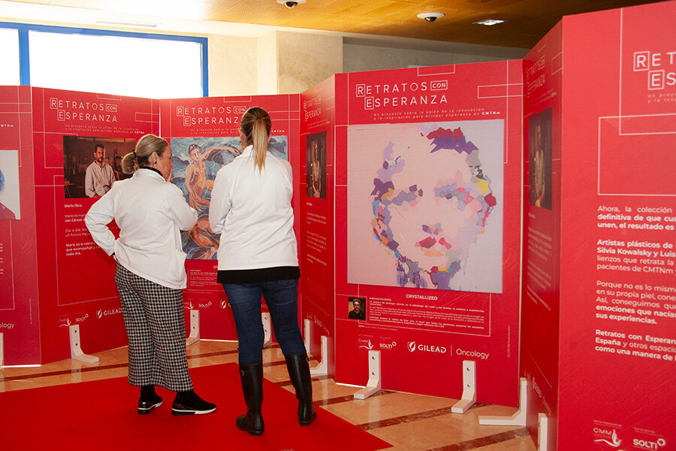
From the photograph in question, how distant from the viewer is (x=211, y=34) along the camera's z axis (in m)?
7.30

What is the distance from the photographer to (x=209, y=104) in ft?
17.1

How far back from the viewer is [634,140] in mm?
2492

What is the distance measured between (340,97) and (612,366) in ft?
7.68

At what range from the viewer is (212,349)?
5094 mm

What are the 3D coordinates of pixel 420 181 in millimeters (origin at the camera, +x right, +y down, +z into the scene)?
(516, -273, 3809)

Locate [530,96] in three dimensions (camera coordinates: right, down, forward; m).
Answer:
(1.05, -0.70, 3.34)

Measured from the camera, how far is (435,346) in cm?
386

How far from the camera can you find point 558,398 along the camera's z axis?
8.75ft

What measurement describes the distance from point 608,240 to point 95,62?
603 centimetres

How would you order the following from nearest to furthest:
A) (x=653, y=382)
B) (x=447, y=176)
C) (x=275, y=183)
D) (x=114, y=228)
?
(x=653, y=382)
(x=275, y=183)
(x=447, y=176)
(x=114, y=228)

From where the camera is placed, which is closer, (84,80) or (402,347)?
(402,347)

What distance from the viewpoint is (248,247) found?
3.06 metres

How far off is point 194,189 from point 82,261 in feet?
3.48

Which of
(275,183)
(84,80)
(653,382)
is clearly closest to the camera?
(653,382)

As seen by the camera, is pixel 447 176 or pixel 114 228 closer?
pixel 447 176

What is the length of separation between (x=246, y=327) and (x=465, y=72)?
1.97m

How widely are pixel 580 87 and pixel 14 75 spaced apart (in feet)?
19.5

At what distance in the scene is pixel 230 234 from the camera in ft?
10.2

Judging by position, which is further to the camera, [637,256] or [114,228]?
[114,228]

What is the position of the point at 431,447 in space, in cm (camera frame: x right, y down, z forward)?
(48, 113, 312)

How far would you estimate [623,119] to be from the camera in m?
2.51

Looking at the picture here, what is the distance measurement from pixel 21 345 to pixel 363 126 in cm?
306
